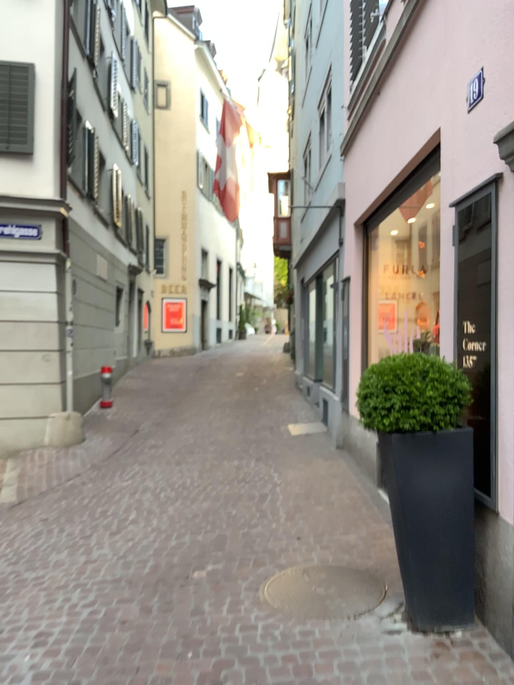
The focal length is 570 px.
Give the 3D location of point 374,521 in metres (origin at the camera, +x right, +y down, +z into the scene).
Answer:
(0.94, 1.47, 4.53)

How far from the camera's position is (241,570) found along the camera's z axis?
12.1ft

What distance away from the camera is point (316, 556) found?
3.86 m

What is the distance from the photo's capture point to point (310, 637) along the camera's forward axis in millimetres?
2834

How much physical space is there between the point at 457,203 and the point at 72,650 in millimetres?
3014

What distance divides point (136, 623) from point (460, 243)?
2649 mm

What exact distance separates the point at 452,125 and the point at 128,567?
11.3 feet

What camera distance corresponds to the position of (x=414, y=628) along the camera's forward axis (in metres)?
2.82

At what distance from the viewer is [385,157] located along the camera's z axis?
4750 millimetres

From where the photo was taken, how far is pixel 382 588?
3346mm

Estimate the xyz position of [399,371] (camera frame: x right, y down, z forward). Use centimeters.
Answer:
(71, 18, 286)

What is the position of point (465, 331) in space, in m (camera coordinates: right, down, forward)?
(1.10, -0.02, 3.00)

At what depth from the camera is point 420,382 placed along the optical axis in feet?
9.12

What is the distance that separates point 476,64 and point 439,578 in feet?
8.40

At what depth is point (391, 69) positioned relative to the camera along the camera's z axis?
15.4 feet

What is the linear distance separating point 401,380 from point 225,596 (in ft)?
5.44

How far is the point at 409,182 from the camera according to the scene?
14.2ft
